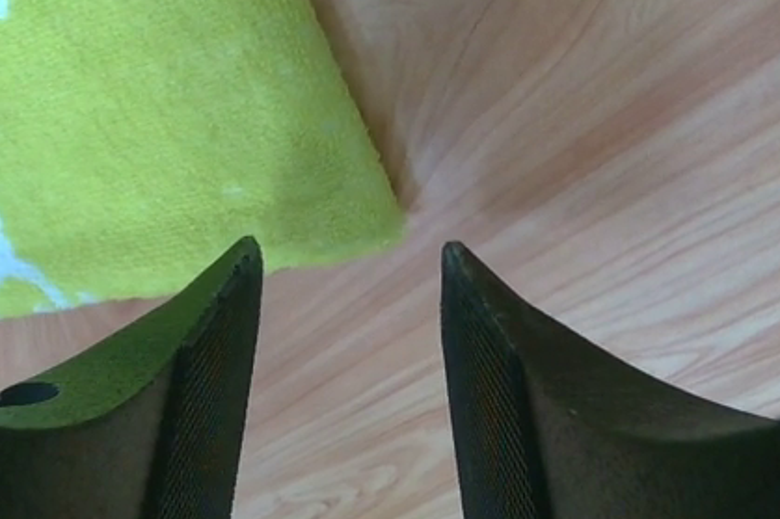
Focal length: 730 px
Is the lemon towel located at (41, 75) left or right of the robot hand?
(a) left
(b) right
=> (a) left
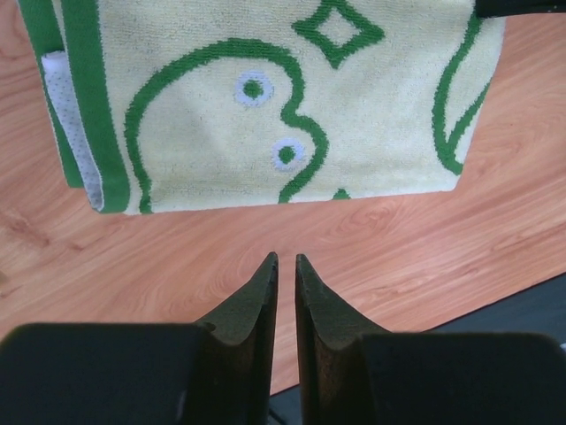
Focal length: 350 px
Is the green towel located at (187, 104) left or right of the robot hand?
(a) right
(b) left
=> (b) left
